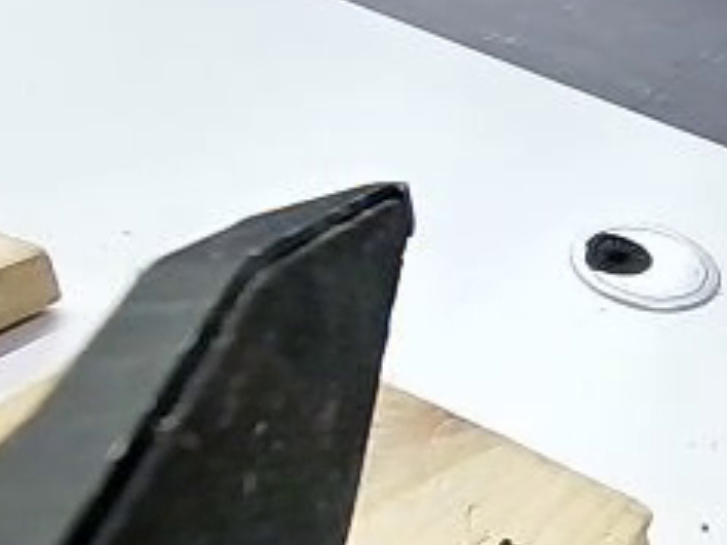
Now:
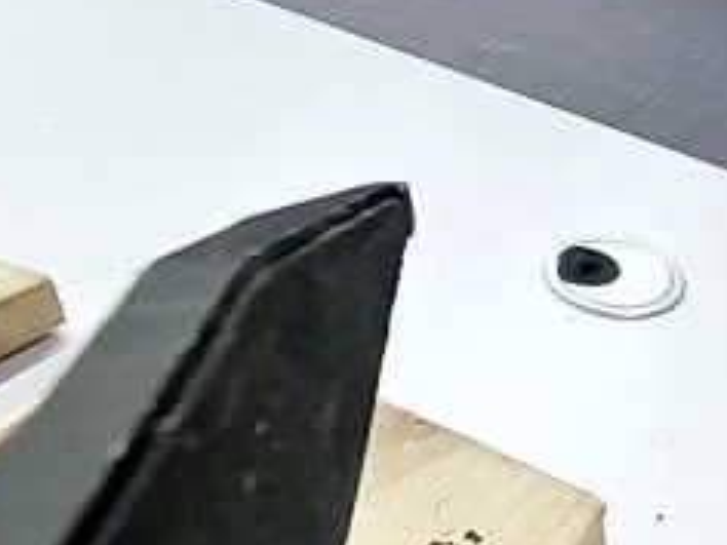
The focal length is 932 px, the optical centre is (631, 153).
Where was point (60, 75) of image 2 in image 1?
[59, 41]
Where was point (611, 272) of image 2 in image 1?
[642, 262]
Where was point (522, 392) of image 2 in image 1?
[551, 387]
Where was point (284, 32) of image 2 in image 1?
[295, 6]
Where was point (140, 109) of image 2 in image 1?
[143, 78]
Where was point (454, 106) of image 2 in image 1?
[472, 86]
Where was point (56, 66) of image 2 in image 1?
[56, 31]
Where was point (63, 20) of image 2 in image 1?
out of view
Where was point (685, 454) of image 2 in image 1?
out of view
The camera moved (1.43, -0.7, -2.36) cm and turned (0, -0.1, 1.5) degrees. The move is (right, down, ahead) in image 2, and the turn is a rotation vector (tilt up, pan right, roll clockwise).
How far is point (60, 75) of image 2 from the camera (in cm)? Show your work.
Match in image 1: (59, 41)
Lens distortion: small
Without the rotation = (59, 41) rotated by (0, 0.1, -1.5) degrees = (59, 56)
Shift in y = 56 - 75 = -19 px
Pixels from centre = 56 - 153 = -97 px
Depth = (focal length × move down - pixels from centre × move ahead) / shift = (932 × (-0.7) - (-97) × (-2.36)) / (-19) = (-652.4 - 228.92) / (-19) = -881.32 / (-19) = 46.4 cm
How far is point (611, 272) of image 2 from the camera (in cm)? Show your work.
Match in image 1: (642, 262)
Lens distortion: small
Without the rotation = (642, 262) rotated by (0, 0.1, -1.5) degrees = (646, 262)
Shift in x = 646 - 611 = 35 px
Pixels from centre = 646 - 631 = 15 px
Depth = (focal length × move right - pixels from centre × move ahead) / shift = (932 × 1.43 - 15 × (-2.36)) / 35 = (1332.76 - (-35.4)) / 35 = 1368.16 / 35 = 39.1 cm
